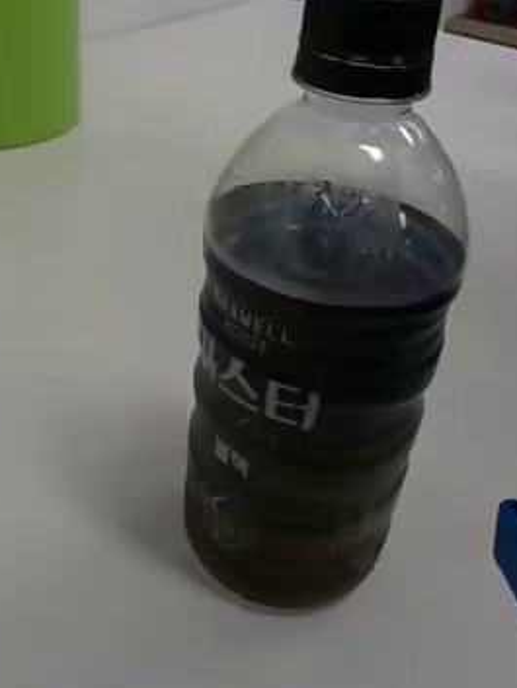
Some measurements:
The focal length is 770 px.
Find the bottle and give the pixel.
(x=324, y=373)
What's the distance between the point at (x=182, y=655) and the point at (x=135, y=583)?
It's about 2.9cm.
Say the depth of the point at (x=254, y=486).
Looks like 21.7cm.
